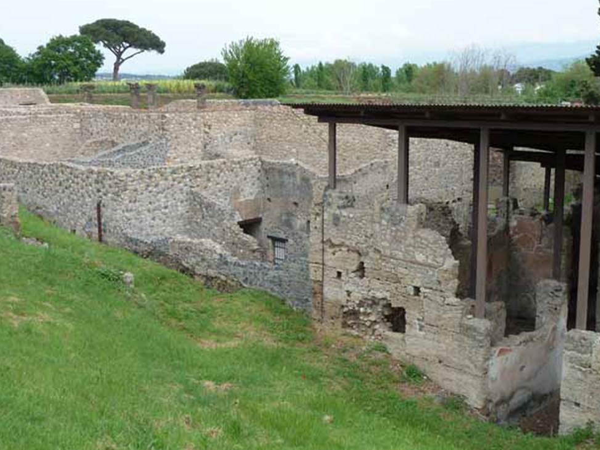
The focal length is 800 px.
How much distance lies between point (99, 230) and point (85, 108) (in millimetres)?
11012

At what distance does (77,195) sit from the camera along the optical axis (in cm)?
2170

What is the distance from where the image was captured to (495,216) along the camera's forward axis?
18757 mm

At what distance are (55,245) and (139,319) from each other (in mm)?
5321

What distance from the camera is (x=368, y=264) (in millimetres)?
15432

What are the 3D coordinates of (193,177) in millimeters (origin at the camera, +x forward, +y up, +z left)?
(22839, 1371, 3060)

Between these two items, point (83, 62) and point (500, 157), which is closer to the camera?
point (500, 157)

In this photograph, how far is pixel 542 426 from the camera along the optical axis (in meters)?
14.2

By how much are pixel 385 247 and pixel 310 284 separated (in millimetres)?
2590

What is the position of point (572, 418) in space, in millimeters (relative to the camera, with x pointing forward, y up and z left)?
(12463, -3005, -4241)

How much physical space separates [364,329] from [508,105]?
17.6 ft

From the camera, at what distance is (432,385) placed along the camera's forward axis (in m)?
14.3

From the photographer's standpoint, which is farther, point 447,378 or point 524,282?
point 524,282

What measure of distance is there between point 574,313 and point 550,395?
107 inches

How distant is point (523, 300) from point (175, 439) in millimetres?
11940

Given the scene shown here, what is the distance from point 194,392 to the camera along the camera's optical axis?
1096cm

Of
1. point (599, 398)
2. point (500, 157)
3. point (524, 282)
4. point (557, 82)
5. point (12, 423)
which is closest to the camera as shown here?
point (12, 423)

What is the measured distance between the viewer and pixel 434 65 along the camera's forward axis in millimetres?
73757

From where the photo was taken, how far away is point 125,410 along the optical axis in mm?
9022

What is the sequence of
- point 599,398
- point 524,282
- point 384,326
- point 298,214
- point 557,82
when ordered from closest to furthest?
1. point 599,398
2. point 384,326
3. point 524,282
4. point 298,214
5. point 557,82

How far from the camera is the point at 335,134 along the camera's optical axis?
629 inches

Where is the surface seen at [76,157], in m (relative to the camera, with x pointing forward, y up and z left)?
(28.87, 2.45, 8.10)
